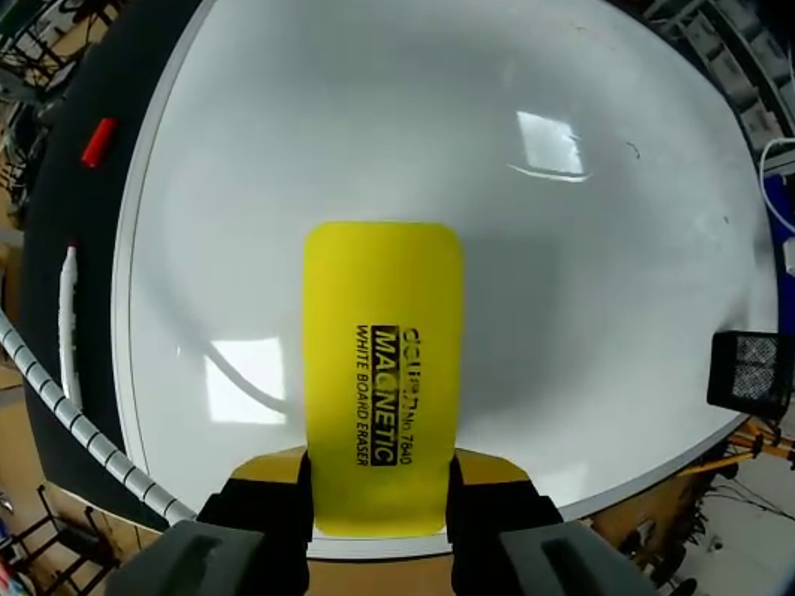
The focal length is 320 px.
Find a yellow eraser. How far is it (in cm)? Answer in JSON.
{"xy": [383, 280], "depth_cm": 8.6}
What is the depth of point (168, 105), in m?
0.144
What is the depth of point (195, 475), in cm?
14.4
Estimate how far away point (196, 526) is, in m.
0.050
